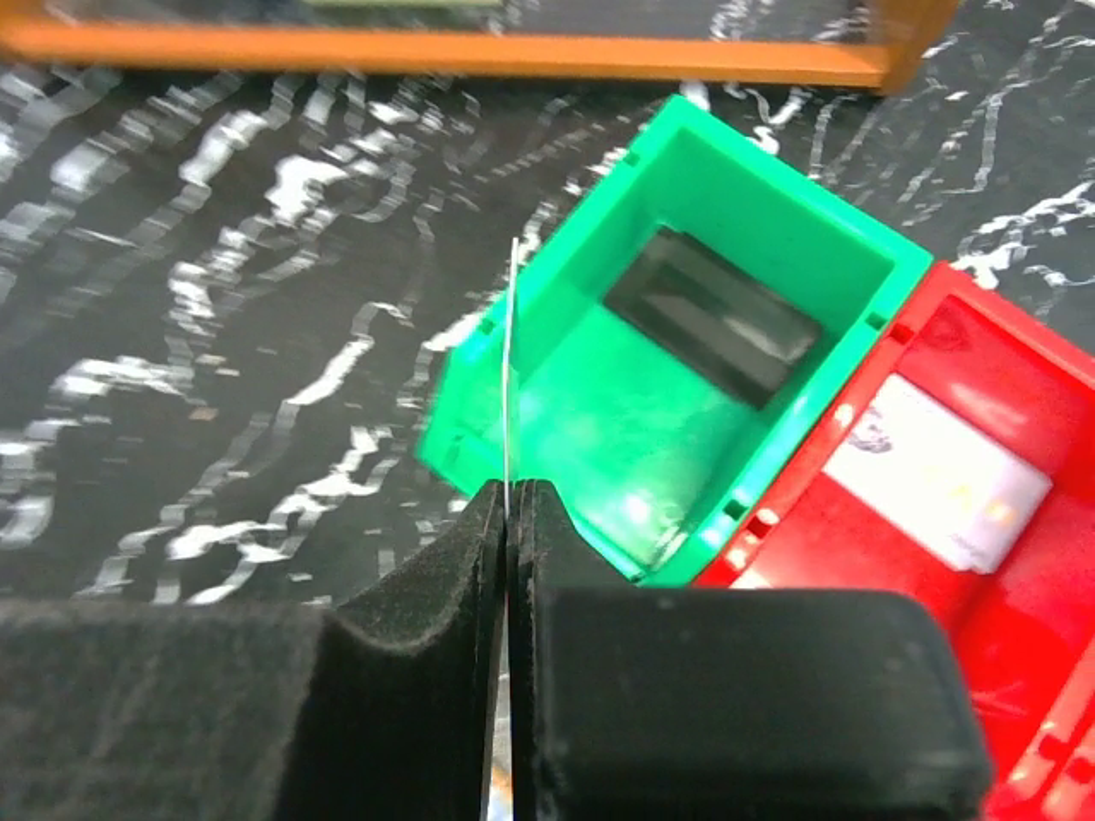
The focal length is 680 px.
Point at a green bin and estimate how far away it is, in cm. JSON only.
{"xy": [662, 411], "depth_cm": 31.9}
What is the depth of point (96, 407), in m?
0.340
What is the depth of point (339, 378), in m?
0.335
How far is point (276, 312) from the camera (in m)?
0.345
